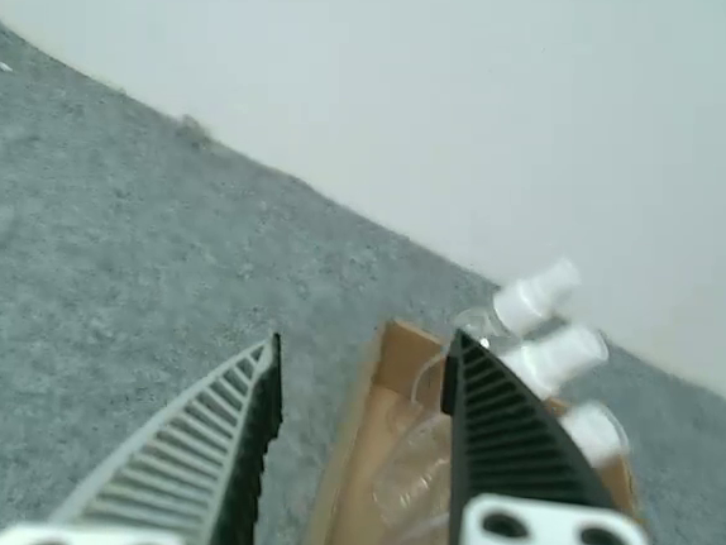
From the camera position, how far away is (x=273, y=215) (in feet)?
1.687

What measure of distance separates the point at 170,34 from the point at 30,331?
13.06 inches

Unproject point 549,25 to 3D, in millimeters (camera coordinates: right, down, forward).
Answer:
(148, -196, 458)

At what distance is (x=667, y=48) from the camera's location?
0.442 metres

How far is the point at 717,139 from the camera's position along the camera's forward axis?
0.466 m

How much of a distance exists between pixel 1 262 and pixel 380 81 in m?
0.337

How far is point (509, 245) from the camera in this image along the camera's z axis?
1.871 ft

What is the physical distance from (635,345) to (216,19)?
51.8 centimetres

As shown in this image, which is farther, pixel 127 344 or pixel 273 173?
pixel 273 173

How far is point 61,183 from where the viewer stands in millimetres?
429

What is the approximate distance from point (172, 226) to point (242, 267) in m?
0.064

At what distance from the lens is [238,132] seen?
1.862ft

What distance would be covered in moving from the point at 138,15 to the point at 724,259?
22.98 inches

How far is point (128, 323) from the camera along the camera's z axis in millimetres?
368

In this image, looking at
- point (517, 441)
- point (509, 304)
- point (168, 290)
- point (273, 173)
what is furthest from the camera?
point (273, 173)

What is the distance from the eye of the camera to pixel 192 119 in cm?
56.4

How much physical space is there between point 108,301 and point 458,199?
1.092 ft

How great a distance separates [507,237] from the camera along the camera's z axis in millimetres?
565

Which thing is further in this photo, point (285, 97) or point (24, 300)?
point (285, 97)

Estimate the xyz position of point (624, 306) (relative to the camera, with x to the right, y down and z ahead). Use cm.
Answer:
(25.6, 3.3, 56.9)

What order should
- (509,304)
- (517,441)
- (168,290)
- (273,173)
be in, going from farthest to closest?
(273,173)
(168,290)
(509,304)
(517,441)

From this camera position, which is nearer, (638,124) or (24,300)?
(24,300)

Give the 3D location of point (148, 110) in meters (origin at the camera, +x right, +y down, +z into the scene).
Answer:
(-0.208, -0.157, 0.548)
